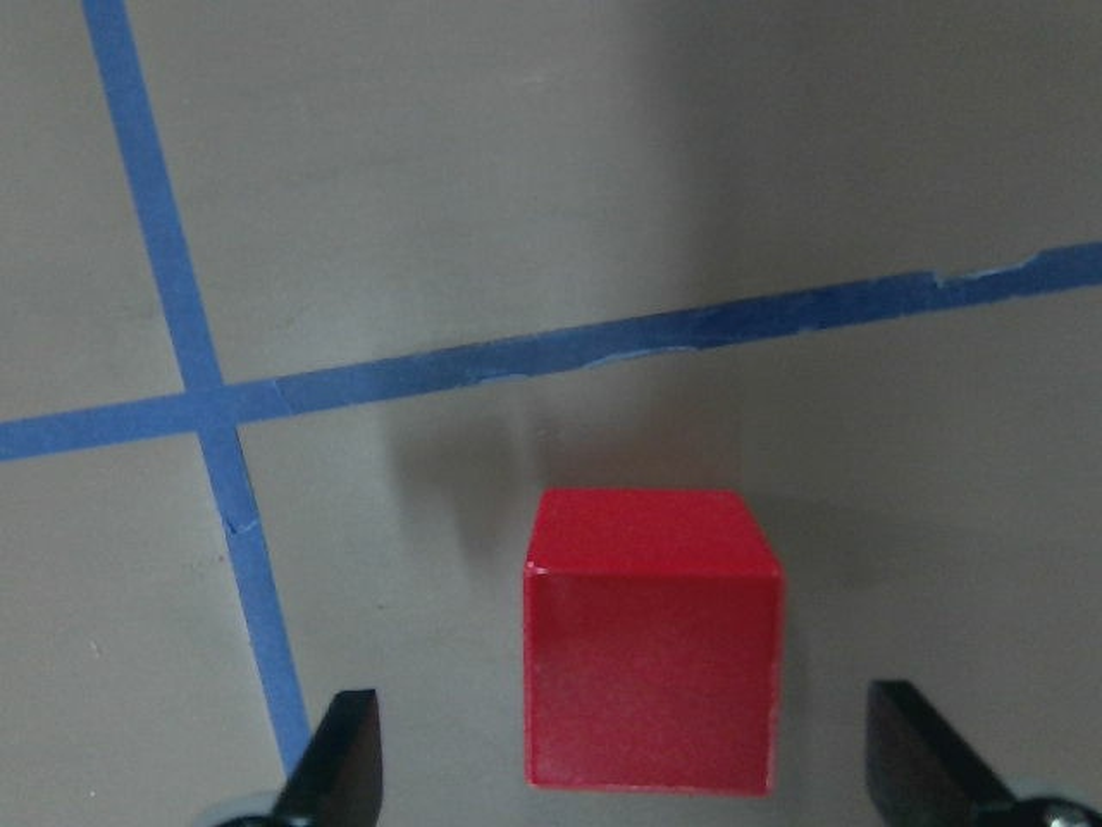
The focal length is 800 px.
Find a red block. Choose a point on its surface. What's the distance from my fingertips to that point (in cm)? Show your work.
Where the fingertips would meet: at (617, 703), depth ≈ 16.0 cm
Red block: at (651, 586), depth ≈ 14.7 cm
Forward = object depth − fingertip depth = 14.7 − 16.0 = -1.3 cm
Right of the fingertips ≈ 0.5 cm
Down from the fingertips ≈ -2.6 cm
Straight-line distance = √(forward² + right² + down²) = √((-1.3)² + 0.5² + (-2.6)²) = 2.9 cm
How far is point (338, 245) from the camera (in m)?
0.190
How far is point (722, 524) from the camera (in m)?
0.172
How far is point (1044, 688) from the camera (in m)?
0.204
